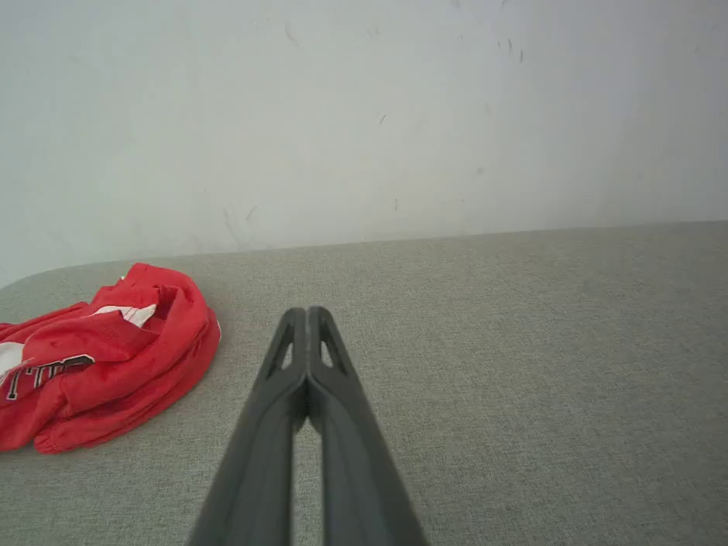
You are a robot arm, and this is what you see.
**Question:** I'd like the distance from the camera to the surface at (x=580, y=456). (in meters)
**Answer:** Depth: 0.239 m.

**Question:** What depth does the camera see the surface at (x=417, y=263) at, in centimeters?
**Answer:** The surface at (x=417, y=263) sits about 42.4 cm away.

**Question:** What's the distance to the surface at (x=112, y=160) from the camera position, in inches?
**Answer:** Depth: 19.8 in.

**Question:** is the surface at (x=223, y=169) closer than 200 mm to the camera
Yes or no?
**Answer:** No

